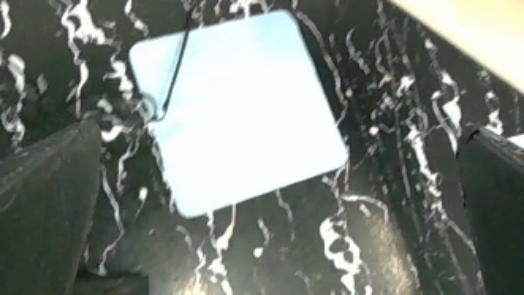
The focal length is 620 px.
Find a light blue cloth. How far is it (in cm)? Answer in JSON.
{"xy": [246, 130], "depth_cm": 46.6}
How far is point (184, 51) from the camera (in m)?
0.47
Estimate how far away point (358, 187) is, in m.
0.48
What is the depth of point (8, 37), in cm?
43.5
